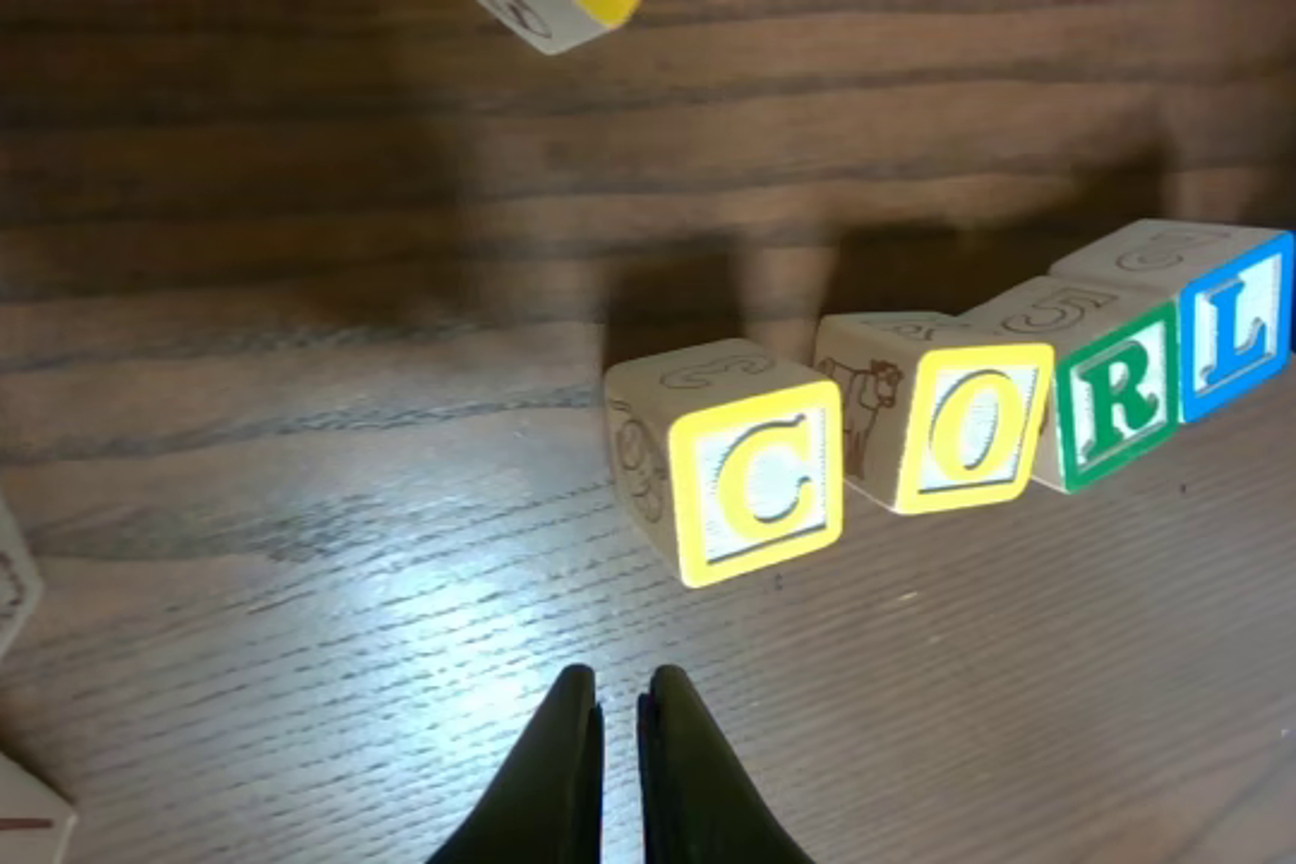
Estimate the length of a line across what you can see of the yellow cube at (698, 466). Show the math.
Actual size ≈ 3.9 cm
Opposite edges: (618, 484), (838, 436)
Size in the image = sqrt((838 - 618)^2 + (484 - 436)^2) = 225 px
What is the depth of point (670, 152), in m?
0.132
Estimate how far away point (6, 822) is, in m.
0.118
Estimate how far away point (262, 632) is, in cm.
13.4
